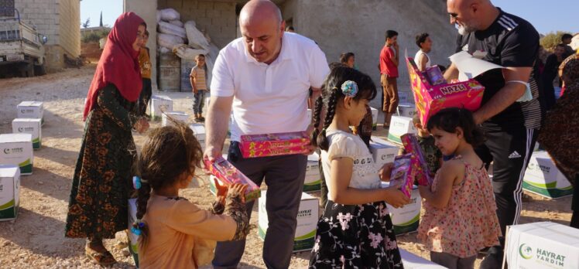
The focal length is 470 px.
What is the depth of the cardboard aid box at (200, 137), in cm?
688.3
